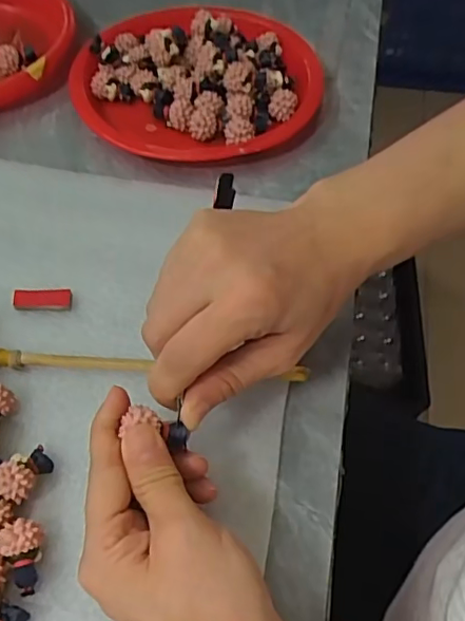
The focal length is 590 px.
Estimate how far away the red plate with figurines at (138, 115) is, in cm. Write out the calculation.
Opposite edges: (68, 84), (324, 84)
Physical size ≈ 18.7 cm
Apparent size = 324 - 68 = 256 px
Depth = focal length · physical size / apparent size = 590 · 18.7 / 256 = 43.1 cm
